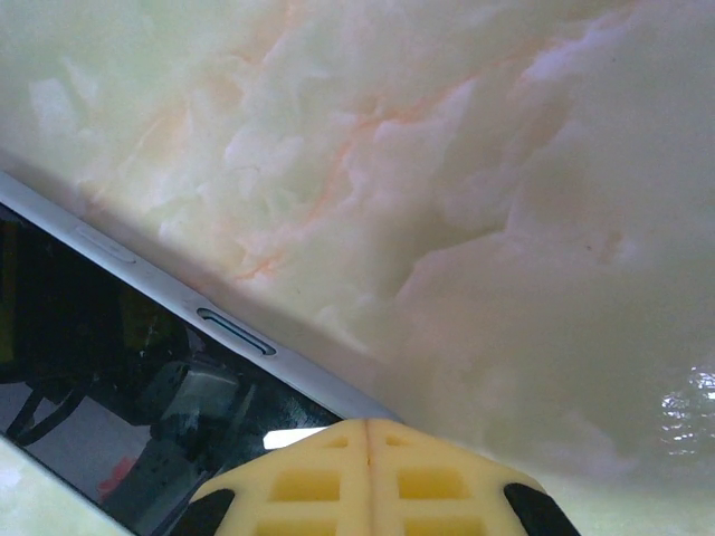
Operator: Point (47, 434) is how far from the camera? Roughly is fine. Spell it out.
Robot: twelve centimetres
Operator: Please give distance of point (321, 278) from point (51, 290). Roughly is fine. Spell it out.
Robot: seven centimetres
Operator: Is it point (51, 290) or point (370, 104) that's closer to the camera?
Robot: point (370, 104)
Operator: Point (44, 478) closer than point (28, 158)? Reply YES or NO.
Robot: NO
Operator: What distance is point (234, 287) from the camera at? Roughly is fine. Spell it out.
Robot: eleven centimetres
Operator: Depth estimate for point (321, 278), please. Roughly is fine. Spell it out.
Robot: ten centimetres
